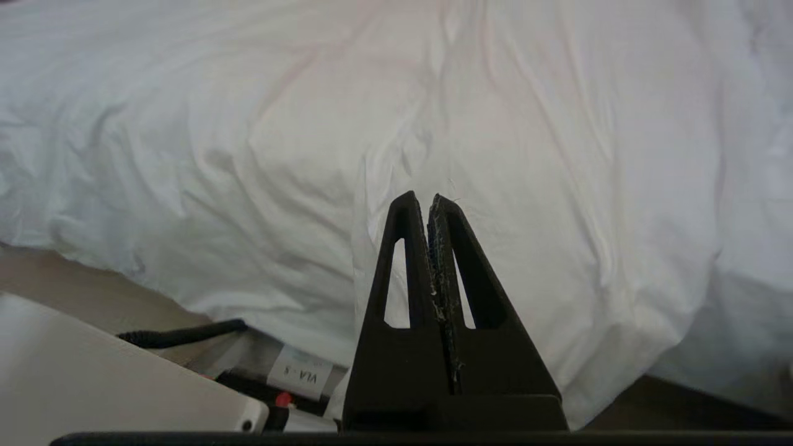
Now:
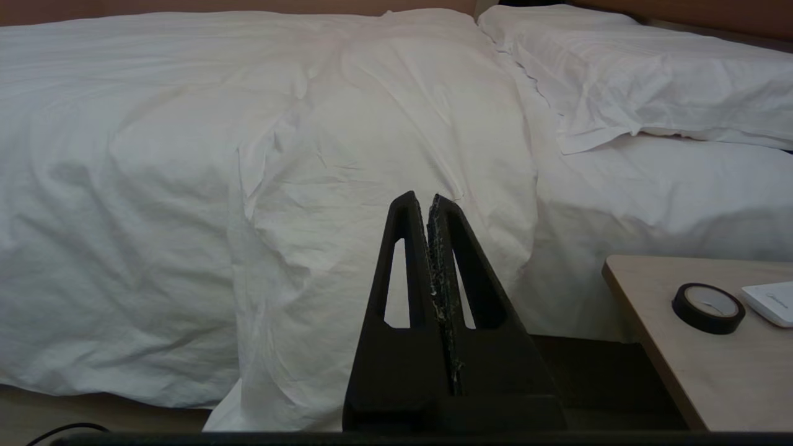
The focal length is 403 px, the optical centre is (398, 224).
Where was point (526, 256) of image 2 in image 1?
[677, 340]
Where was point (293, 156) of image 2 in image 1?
[419, 185]
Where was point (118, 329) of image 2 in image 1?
[262, 288]
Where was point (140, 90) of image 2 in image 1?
[275, 59]
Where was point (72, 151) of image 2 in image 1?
[220, 137]
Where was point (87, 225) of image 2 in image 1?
[235, 207]
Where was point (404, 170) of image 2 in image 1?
[544, 224]
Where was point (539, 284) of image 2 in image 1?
[684, 344]
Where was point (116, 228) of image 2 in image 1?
[257, 214]
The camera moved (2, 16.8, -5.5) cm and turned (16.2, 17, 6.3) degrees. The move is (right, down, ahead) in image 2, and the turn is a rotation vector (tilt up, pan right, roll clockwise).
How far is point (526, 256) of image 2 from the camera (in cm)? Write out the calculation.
Same point in image 1: (677, 340)
Lens distortion: small
With the camera's turn undone = (677, 340) rotated by (-16.2, -17, -6.3) degrees = (562, 423)
Shift in y = 423 - 256 = 167 px
Pixels from centre = 423 - 224 = 199 px
Depth = (focal length * move down - pixels from centre * move ahead) / shift = (403 * 16.8 - 199 * (-5.5)) / 167 = (6770.4 - (-1094.5)) / 167 = 7864.9 / 167 = 47.1 cm
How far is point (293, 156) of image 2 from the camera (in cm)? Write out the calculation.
Same point in image 1: (419, 185)
Lens distortion: small
With the camera's turn undone = (419, 185) rotated by (-16.2, -17, -6.3) degrees = (298, 306)
Shift in y = 306 - 156 = 150 px
Pixels from centre = 306 - 224 = 82 px
Depth = (focal length * move down - pixels from centre * move ahead) / shift = (403 * 16.8 - 82 * (-5.5)) / 150 = (6770.4 - (-451)) / 150 = 7221.4 / 150 = 48.1 cm
